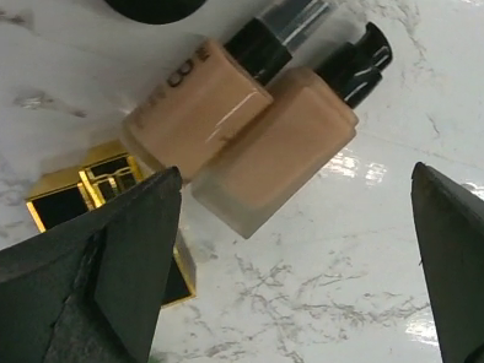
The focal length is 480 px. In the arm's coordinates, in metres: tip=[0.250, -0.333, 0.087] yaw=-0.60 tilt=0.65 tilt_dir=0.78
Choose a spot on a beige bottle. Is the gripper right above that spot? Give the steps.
Beige bottle: at (311, 120)
Going straight down, the gripper lands at: (280, 139)
Gap right in the image ~ 0.013 m
Gap up in the image ~ 0.006 m
Image right, in the arm's axes = (cos(yaw), sin(yaw)) = (cos(-0.60), sin(-0.60)) = (0.825, -0.565)
Image up, in the arm's axes = (-sin(yaw), cos(yaw)) = (0.565, 0.825)
Move = gap right * image right + gap up * image up = 0.013 * (0.825, -0.565) + 0.006 * (0.565, 0.825) = (0.014, -0.002) m
New position = tip + move = (0.250, -0.333) + (0.014, -0.002) = (0.264, -0.335) m
Length of the move = sqrt(0.014**2 + (-0.002)**2) = 0.014 m
Lined up (within 0.02 m)? 0.014 < 0.02, so yes
